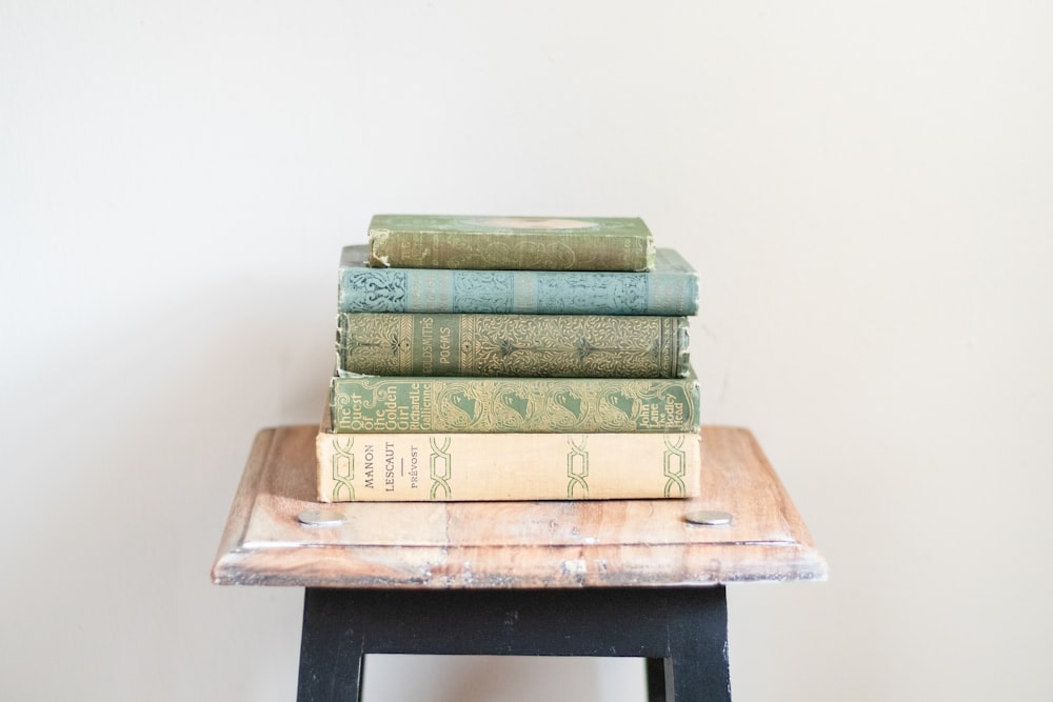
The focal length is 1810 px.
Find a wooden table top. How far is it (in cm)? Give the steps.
Pixel: (515, 530)
Opposite edges: (224, 535), (806, 530)
Size in the image = √((806 − 224)² + (535 − 530)²) = 582 px
True size ≈ 29.1 cm
Distance = focal length × true size ÷ size in the image = 1810 × 29.1 ÷ 582 = 90.5 cm
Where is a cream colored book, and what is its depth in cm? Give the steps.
Pixel: (503, 466)
Opposite edges: (320, 466), (699, 463)
Size in the image = √((699 − 320)² + (466 − 463)²) = 379 px
True size ≈ 19.9 cm
Distance = focal length × true size ÷ size in the image = 1810 × 19.9 ÷ 379 = 95.0 cm
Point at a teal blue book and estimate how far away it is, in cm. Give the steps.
Pixel: (518, 288)
Opposite edges: (338, 288), (695, 292)
Size in the image = √((695 − 338)² + (292 − 288)²) = 357 px
True size ≈ 18.8 cm
Distance = focal length × true size ÷ size in the image = 1810 × 18.8 ÷ 357 = 95.3 cm
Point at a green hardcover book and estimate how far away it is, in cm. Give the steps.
Pixel: (512, 403)
Opposite edges: (332, 403), (695, 403)
Size in the image = 695 − 332 = 363 px
True size ≈ 19.1 cm
Distance = focal length × true size ÷ size in the image = 1810 × 19.1 ÷ 363 = 95.2 cm
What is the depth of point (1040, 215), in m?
1.16
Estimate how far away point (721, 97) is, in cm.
115.0
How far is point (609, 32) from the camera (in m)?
1.14
